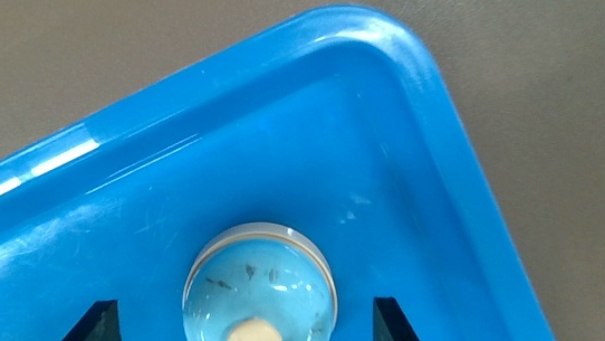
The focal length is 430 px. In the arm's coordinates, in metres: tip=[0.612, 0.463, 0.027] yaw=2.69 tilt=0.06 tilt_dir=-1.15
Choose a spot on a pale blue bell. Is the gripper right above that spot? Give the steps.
Pale blue bell: pixel (261, 304)
Where the gripper would land: (245, 306)
Gap right in the picture ≈ 0.006 m
Gap up in the picture ≈ 0.005 m
Picture right, in the arm's axes = (cos(yaw), sin(yaw)) = (cos(2.69), sin(2.69)) = (-0.900, 0.436)
Picture up, in the arm's axes = (-sin(yaw), cos(yaw)) = (-0.436, -0.900)
Move = gap right × picture right + gap up × picture up = 0.006 × (-0.900, 0.436) + 0.005 × (-0.436, -0.900) = (-0.008, -0.002) m
Goal = tip + move = (0.612, 0.463) + (-0.008, -0.002) = (0.604, 0.461) m
Length of the move = √((-0.008)² + (-0.002)²) = 0.008 m
Lined up (within 0.02 m)? 0.008 < 0.02, so yes
